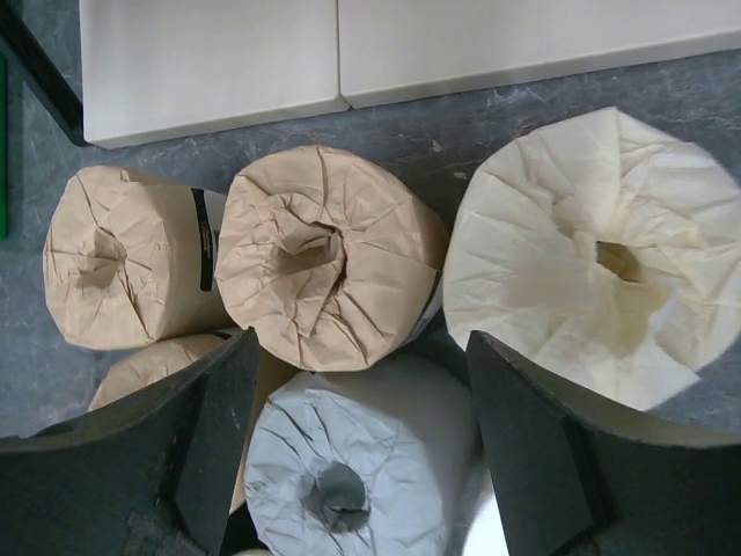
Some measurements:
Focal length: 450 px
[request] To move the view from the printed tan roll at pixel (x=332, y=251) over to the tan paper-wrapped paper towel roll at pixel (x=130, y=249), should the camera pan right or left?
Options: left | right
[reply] left
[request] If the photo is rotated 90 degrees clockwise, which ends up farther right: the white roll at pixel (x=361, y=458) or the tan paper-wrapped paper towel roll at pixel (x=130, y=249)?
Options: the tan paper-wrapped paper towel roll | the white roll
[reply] the tan paper-wrapped paper towel roll
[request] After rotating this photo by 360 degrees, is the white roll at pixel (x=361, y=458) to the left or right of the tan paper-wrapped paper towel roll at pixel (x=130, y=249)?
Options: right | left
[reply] right
